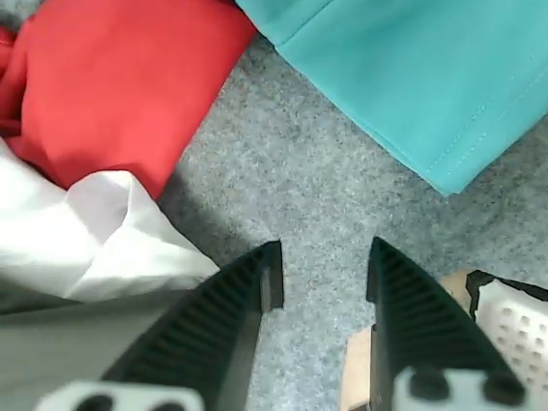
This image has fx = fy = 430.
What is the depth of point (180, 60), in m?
0.15
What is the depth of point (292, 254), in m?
0.20
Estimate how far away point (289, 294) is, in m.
0.21
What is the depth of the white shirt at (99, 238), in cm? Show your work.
Actual size: about 4.6 cm
Opposite edges: (83, 301), (117, 171)
Apparent size = sqrt((117 - 83)^2 + (301 - 171)^2) = 134 px
Distance = focal length * actual size / apparent size = 430 * 4.6 / 134 = 14.8 cm
